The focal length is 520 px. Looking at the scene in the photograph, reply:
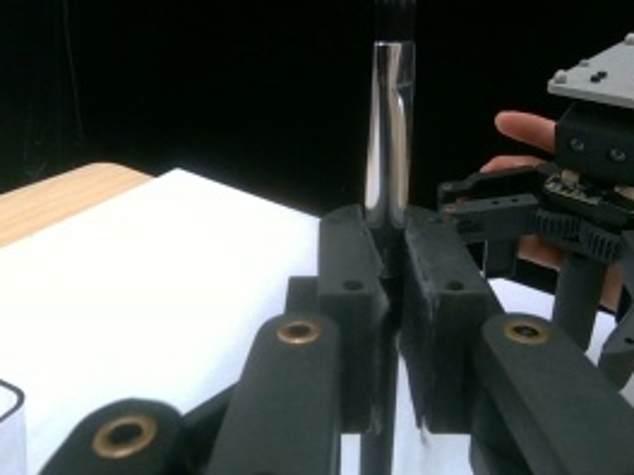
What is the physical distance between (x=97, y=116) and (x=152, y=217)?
1.04m

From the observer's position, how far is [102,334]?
341 mm

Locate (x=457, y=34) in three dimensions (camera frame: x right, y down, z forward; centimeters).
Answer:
(28.4, -41.0, 102.5)

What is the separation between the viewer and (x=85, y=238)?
1.432 feet

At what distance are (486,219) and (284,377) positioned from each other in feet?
0.72

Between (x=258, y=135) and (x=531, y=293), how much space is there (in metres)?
0.85

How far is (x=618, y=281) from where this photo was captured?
28.1 cm

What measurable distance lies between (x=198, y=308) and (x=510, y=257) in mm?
222

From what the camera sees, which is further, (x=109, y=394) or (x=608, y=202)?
(x=109, y=394)

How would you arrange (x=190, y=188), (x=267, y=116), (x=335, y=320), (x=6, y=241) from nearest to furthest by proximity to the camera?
(x=335, y=320) < (x=6, y=241) < (x=190, y=188) < (x=267, y=116)

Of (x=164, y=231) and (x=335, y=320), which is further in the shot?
(x=164, y=231)

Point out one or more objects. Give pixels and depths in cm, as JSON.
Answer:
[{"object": "makeup brush", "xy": [392, 133], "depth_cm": 9.2}]

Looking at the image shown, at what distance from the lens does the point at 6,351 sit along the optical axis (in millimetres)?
313

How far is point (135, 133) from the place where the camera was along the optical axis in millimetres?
1357

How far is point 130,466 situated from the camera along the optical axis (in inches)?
2.08

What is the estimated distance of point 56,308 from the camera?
1.167ft

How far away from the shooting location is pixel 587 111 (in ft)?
0.79

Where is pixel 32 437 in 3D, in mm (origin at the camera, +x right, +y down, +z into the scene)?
(-143, 101, 267)
